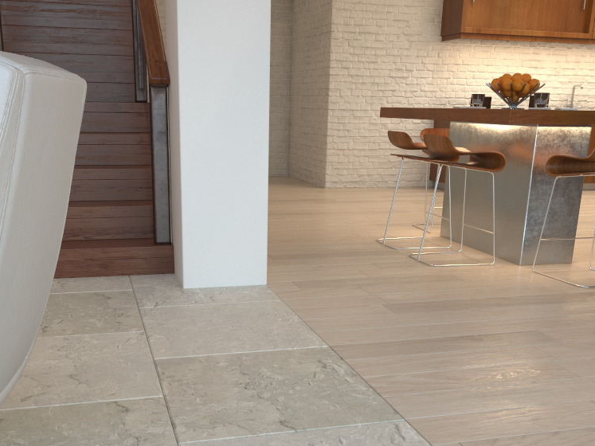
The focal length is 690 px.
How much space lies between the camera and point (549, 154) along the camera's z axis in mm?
4254

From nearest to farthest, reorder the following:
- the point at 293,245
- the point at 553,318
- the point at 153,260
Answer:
1. the point at 553,318
2. the point at 153,260
3. the point at 293,245

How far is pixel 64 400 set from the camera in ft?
7.03

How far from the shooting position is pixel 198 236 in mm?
3552

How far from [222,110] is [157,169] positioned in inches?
23.0

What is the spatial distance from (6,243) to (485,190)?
3884 mm

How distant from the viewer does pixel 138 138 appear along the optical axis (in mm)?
4464

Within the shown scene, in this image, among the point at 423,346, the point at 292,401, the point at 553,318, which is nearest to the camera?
the point at 292,401

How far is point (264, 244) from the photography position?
144 inches

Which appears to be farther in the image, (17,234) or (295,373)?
(295,373)

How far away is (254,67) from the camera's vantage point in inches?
138

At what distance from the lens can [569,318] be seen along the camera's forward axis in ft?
10.6

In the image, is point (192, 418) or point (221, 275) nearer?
point (192, 418)

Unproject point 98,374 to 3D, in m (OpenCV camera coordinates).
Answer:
(-0.70, 0.53, 2.37)

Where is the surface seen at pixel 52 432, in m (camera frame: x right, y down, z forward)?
(-0.71, 0.60, 1.92)

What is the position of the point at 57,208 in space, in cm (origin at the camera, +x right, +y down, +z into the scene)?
(-52, -3, 150)

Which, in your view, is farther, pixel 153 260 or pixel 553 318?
pixel 153 260

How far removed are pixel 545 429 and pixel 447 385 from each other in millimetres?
400

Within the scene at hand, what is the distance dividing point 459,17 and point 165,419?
6.93m

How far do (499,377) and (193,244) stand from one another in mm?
1721

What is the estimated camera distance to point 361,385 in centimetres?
234

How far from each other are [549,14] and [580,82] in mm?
1141

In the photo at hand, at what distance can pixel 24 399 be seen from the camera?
214 centimetres
